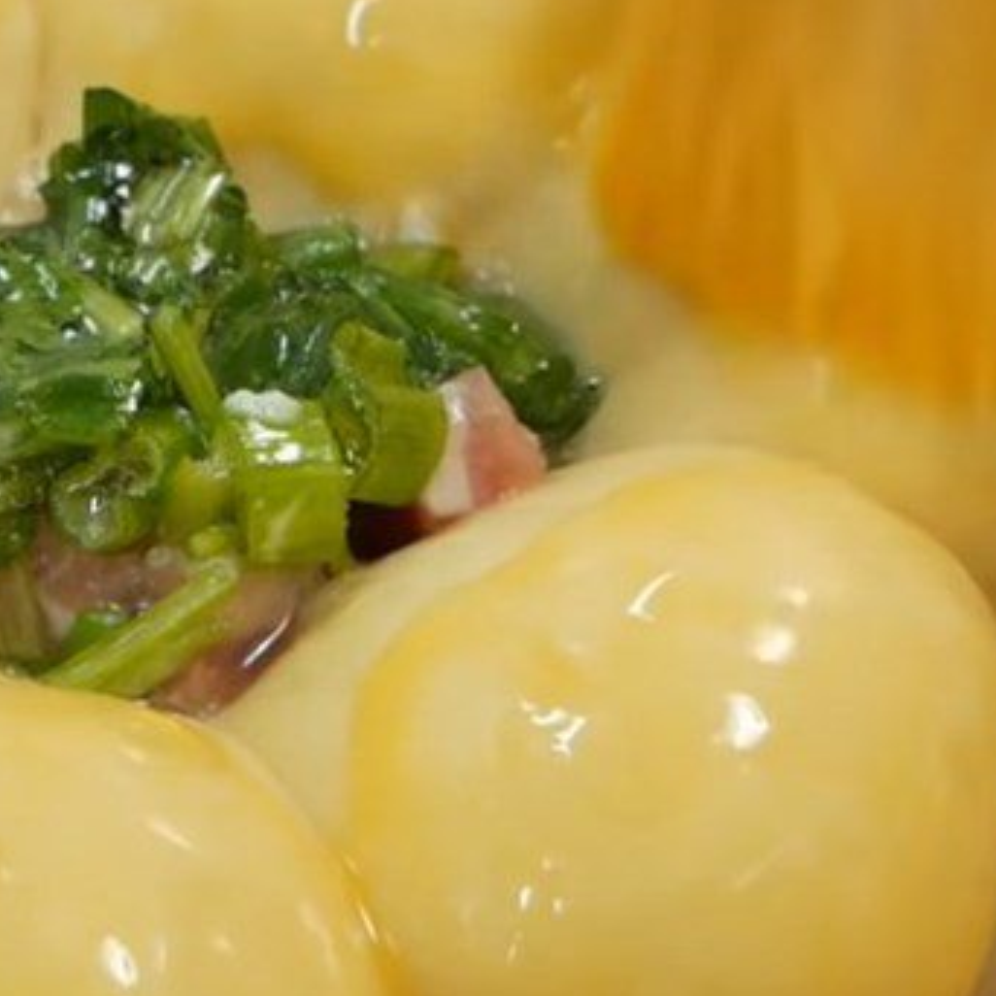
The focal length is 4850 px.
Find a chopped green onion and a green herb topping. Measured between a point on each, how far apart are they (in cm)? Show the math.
Chopped green onion: at (155, 639), depth ≈ 28.9 cm
Green herb topping: at (187, 388), depth ≈ 29.5 cm
Difference in the image plane ≈ 1.5 cm
Depth difference = 29.5 − 28.9 = 0.6 cm
Distance = √(difference in the image plane² + depth difference²) = √(1.5² + 0.6²) = 1.6 cm
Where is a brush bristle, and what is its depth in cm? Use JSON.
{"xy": [994, 50], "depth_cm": 28.7}
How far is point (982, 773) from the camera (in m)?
0.282
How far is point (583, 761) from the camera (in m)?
0.271
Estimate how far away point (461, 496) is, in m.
0.299
